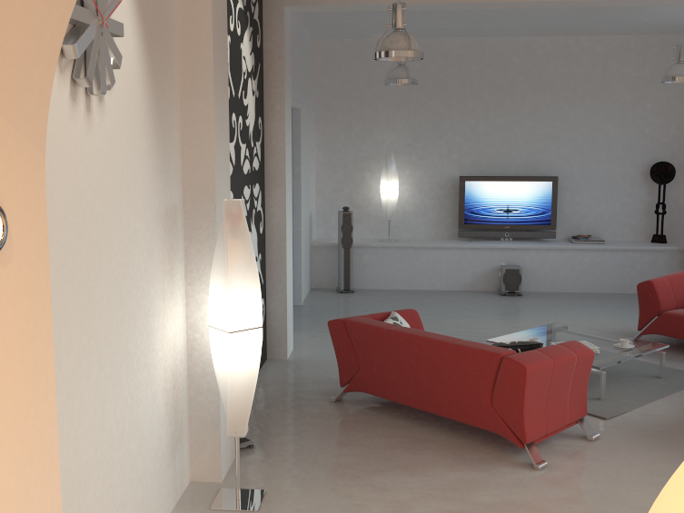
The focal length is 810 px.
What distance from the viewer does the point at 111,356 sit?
11.9 ft

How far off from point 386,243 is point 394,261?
29cm

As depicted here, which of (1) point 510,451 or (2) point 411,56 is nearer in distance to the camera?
(1) point 510,451

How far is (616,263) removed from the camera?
1104 centimetres

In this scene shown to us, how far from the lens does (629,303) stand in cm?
1040

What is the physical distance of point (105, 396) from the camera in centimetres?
356

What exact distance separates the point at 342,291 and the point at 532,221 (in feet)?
9.39

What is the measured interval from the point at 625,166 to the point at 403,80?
4.23 metres

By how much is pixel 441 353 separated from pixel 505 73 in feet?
22.4

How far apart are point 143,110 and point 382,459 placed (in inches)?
110

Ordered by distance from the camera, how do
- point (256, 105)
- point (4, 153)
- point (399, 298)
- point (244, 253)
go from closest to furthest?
1. point (4, 153)
2. point (244, 253)
3. point (256, 105)
4. point (399, 298)

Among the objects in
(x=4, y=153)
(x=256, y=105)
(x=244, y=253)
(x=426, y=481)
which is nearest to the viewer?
(x=4, y=153)

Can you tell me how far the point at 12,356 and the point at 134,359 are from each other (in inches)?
91.1

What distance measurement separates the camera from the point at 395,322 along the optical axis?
6.30 m

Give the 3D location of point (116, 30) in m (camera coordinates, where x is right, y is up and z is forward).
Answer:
(-0.97, 0.98, 3.45)

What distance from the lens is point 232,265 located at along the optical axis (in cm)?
444

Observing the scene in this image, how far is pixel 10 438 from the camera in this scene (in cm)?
167

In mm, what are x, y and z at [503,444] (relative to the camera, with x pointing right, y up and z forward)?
(1126, -1310, 5648)

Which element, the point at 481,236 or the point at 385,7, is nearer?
the point at 385,7

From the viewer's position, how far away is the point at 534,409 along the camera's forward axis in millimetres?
5308

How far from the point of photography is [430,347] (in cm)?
562

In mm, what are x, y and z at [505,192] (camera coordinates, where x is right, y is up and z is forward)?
(2294, 906, 11360)

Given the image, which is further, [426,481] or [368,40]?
[368,40]
